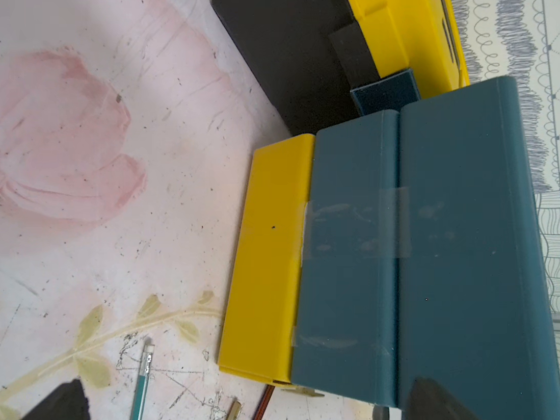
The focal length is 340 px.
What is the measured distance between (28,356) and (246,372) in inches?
5.92

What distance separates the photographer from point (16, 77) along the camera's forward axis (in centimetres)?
19.2

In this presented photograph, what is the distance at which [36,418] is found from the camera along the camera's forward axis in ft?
0.241

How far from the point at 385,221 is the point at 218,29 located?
0.250 m

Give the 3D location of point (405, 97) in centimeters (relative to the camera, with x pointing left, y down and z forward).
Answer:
(-11.7, -10.0, 33.9)

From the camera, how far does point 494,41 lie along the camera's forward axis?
17.98 inches

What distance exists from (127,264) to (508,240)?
24.1cm

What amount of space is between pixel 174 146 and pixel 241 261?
113mm

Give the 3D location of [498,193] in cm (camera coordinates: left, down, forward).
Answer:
(-12.8, -0.9, 21.7)

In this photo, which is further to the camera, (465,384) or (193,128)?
(193,128)

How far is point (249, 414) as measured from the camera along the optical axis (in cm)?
32.6

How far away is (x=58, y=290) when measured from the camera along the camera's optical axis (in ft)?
0.654

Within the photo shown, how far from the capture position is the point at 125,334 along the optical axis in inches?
9.14

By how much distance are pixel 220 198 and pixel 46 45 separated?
0.575ft

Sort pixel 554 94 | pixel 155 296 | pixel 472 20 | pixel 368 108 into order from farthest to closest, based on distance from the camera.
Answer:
pixel 554 94
pixel 472 20
pixel 368 108
pixel 155 296

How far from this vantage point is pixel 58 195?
0.206 m

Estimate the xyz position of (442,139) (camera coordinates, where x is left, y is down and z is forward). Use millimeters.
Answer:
(-111, -46, 251)

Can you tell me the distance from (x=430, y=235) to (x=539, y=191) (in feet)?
1.629

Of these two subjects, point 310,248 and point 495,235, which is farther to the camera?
point 310,248

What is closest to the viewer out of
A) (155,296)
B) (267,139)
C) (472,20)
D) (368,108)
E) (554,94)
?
(155,296)

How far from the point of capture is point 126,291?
23.6 centimetres

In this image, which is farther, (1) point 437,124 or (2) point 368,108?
(2) point 368,108

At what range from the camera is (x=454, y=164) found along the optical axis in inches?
9.44
